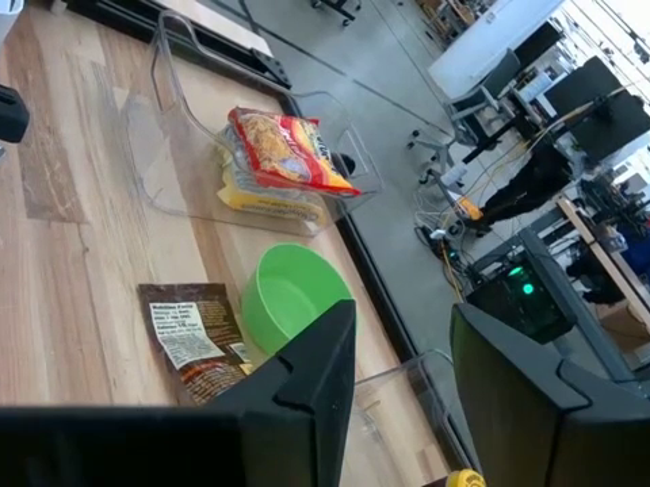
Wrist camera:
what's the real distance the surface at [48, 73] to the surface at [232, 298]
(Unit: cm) About 26.8 cm, straight-line.
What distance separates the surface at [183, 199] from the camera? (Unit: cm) 41.9 cm.
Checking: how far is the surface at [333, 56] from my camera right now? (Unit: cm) Roughly 420.3 cm from the viewpoint.
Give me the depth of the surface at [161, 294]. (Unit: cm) Around 36.7 cm.
